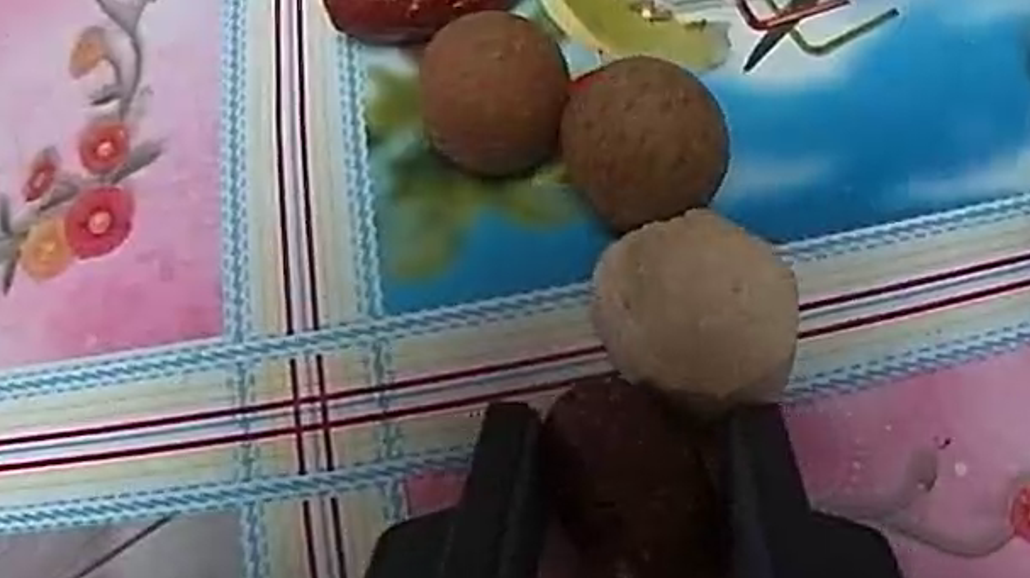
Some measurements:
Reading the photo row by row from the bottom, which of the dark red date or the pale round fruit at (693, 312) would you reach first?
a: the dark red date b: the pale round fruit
a
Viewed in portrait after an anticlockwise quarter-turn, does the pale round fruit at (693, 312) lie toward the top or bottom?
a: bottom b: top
b
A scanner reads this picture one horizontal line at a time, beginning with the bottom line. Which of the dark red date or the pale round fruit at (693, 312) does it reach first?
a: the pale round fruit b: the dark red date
b
